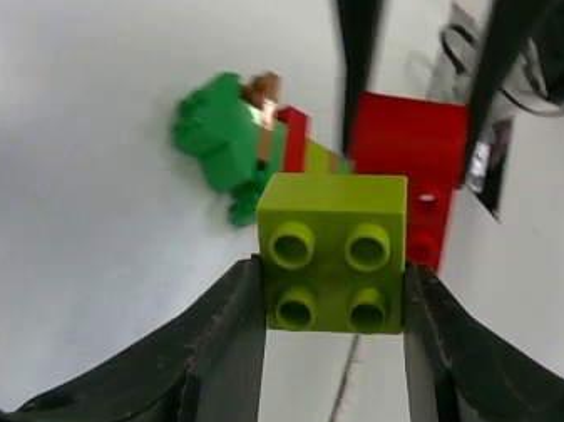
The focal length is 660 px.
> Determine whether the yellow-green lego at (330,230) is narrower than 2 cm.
no
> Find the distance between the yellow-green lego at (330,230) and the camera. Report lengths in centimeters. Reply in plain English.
The z-distance from the camera to the yellow-green lego at (330,230) is 13.7 cm.
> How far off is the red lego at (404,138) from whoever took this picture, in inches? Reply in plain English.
In camera coordinates, the red lego at (404,138) has a depth of 7.9 in.
